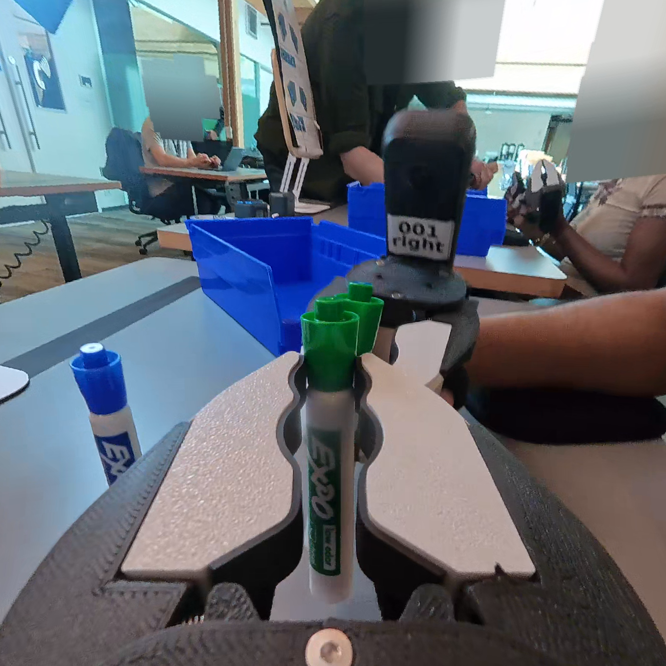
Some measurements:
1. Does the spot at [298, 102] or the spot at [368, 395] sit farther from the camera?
The spot at [298, 102], it's more distant.
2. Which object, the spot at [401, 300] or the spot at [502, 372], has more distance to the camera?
The more distant is the spot at [502, 372].
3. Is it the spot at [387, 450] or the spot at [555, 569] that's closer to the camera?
The closer one is the spot at [555, 569].
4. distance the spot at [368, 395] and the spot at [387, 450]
21 mm or so.
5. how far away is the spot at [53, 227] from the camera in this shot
I'd say 2219 mm.
